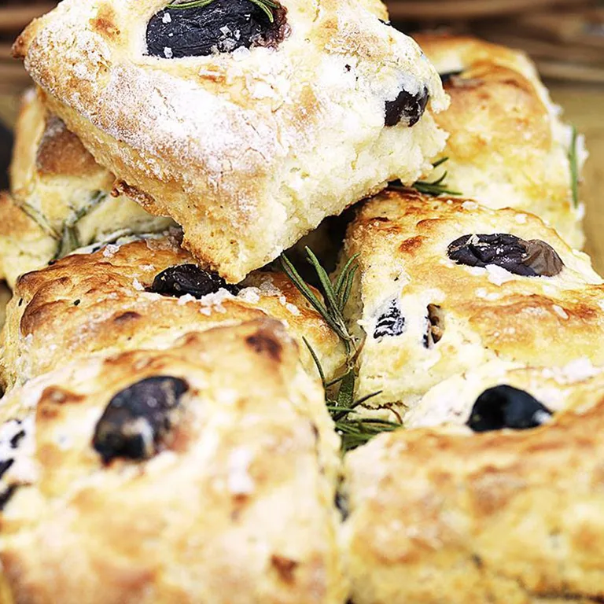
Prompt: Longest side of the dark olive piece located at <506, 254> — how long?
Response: 2.4 centimeters.

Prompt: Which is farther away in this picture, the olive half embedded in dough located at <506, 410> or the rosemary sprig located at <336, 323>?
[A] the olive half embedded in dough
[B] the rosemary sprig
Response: B

